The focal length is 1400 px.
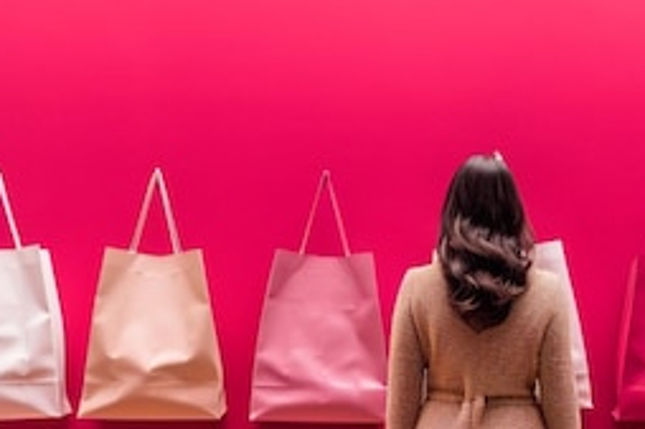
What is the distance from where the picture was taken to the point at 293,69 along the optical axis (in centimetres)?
449

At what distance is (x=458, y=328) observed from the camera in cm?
339

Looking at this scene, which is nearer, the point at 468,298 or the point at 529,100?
the point at 468,298

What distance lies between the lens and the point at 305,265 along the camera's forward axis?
13.7ft

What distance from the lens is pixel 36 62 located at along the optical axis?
4582 millimetres

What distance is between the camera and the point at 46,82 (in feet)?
15.0

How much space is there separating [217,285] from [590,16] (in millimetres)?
1453

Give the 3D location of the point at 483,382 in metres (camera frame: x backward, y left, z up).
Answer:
(-3.38, -0.39, -0.41)

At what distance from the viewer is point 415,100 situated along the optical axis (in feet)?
14.6

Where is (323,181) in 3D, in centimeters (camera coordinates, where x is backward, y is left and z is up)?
(-442, -1, 10)

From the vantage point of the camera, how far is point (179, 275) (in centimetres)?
418

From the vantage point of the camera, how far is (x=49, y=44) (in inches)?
180

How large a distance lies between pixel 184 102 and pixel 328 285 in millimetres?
809

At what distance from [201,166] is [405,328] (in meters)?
1.28

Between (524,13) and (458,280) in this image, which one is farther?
(524,13)

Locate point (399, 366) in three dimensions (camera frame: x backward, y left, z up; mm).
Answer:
(-3440, -190, -376)

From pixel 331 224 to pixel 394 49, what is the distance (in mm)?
589

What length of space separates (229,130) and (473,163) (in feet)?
4.30

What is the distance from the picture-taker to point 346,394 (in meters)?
4.06

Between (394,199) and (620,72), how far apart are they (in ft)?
2.69
